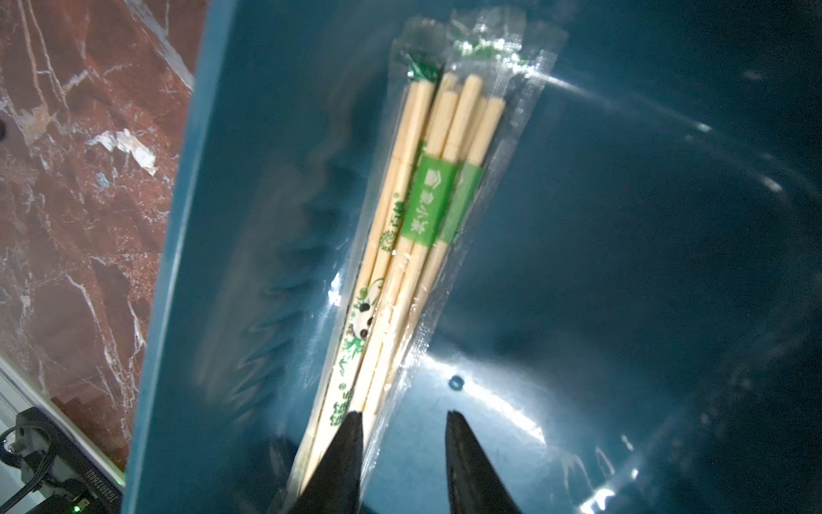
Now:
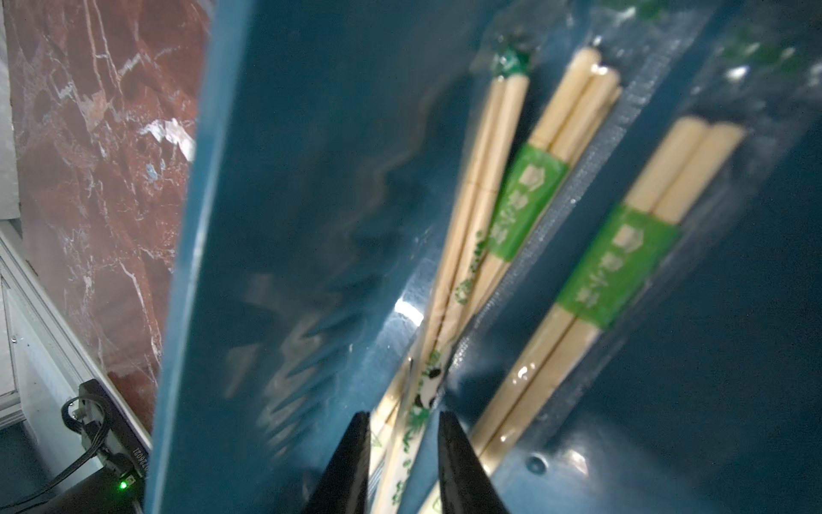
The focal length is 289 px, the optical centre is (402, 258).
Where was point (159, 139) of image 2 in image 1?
[110, 149]
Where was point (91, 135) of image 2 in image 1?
[31, 149]
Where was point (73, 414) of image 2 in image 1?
[10, 448]
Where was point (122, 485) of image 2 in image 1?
[76, 508]
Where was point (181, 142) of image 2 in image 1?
[134, 150]
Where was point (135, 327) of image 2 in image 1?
[85, 340]
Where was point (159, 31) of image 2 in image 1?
[109, 50]
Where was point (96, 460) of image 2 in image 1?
[37, 495]
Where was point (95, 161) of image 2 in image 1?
[35, 174]
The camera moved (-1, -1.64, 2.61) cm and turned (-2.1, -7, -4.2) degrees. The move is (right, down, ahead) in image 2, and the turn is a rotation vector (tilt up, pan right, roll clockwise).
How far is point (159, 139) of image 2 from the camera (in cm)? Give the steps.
Same point in image 1: (110, 149)
Lens distortion: small
With the camera's turn undone = (110, 149) rotated by (2.1, 7, 4.2) degrees = (178, 131)
Shift in x = 178 − 159 = 19 px
Pixels from centre = 178 − 402 = -224 px
Depth = (focal length × move right − pixels from centre × move ahead) ÷ shift = (289 × (-1) − (-224) × 2.61) ÷ 19 = (-289 − (-584.64)) ÷ 19 = 295.64 ÷ 19 = 15.6 cm
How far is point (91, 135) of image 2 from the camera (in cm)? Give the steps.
Same point in image 1: (31, 149)
Lens distortion: small, but non-square pixels can throw off triangulation
Estimated depth ≈ 18.9 cm
